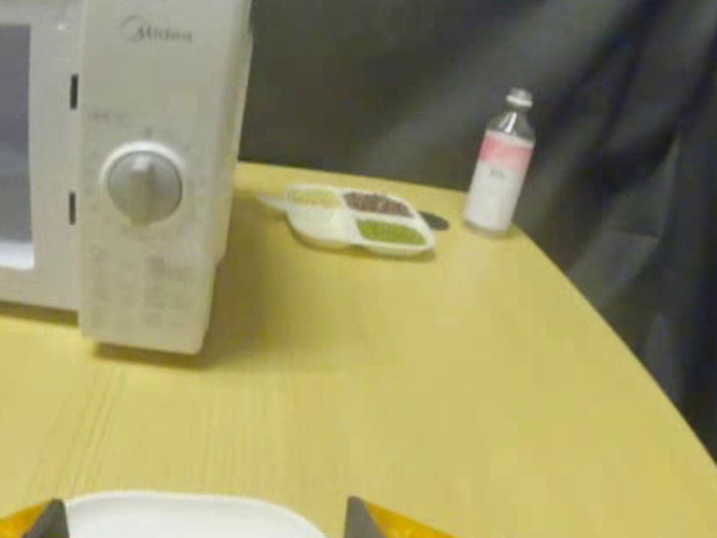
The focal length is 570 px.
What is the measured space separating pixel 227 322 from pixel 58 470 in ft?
0.608

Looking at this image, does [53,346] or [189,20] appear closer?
[189,20]

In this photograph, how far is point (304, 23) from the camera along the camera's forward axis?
0.675 m

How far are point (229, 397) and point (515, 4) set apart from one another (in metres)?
0.698

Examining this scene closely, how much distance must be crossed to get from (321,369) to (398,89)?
521 millimetres

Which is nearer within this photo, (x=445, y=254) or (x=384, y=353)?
(x=384, y=353)

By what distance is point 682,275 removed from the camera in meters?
0.845

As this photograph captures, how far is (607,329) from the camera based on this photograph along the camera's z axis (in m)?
0.534

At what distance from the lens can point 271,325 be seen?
406mm

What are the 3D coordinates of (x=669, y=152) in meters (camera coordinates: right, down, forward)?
(0.550, -0.219, 0.844)

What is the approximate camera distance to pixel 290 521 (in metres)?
0.242

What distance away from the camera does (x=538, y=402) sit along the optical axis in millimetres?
392

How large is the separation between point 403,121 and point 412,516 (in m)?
0.628

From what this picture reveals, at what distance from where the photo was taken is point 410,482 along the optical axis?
0.965ft

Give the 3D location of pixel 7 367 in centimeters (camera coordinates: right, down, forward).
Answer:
(-21.3, 7.1, 29.0)

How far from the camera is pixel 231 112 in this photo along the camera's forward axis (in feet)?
0.886

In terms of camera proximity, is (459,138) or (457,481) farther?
(459,138)
